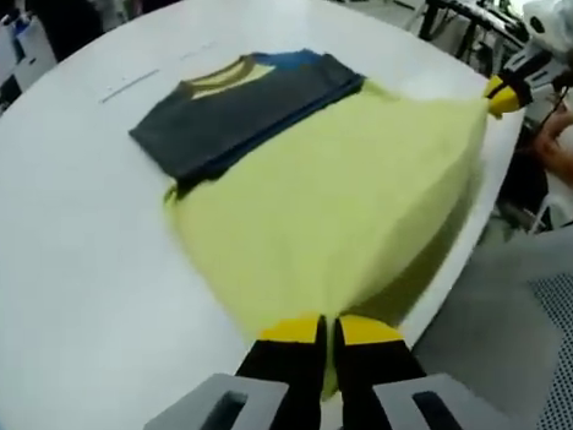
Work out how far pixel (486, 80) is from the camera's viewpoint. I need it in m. 0.44 m
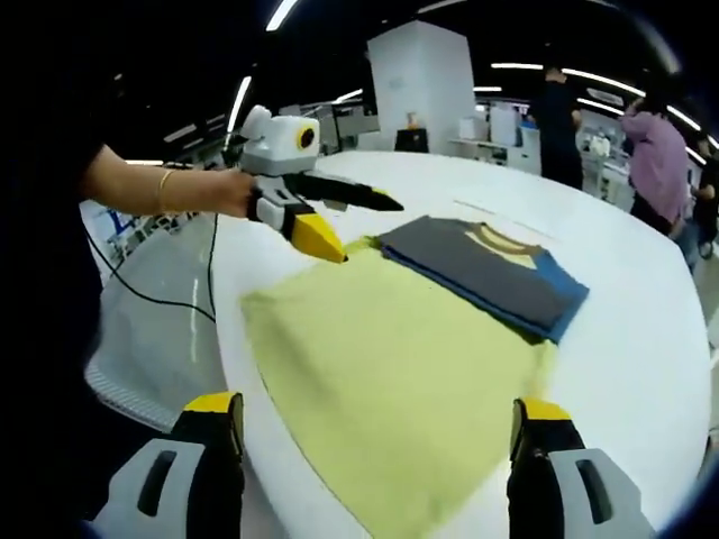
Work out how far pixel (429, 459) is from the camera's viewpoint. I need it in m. 0.15 m
